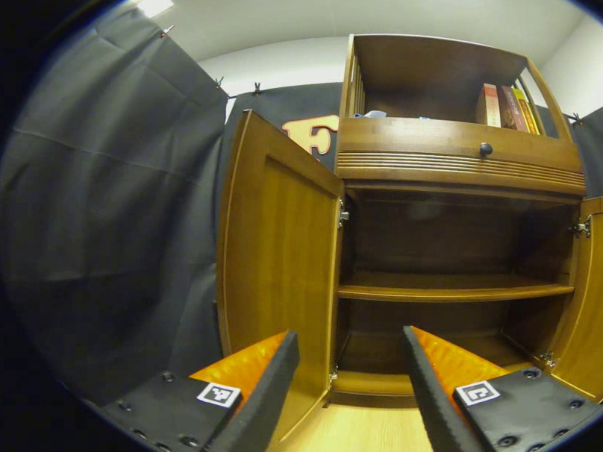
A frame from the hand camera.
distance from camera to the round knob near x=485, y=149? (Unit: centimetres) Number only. 31.5
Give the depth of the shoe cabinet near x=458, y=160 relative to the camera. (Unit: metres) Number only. 0.349
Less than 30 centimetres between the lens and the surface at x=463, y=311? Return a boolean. False
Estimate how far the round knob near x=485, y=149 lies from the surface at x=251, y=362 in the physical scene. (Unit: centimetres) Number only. 47.6
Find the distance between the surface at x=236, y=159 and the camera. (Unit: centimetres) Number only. 16.3
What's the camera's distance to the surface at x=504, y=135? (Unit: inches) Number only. 12.3
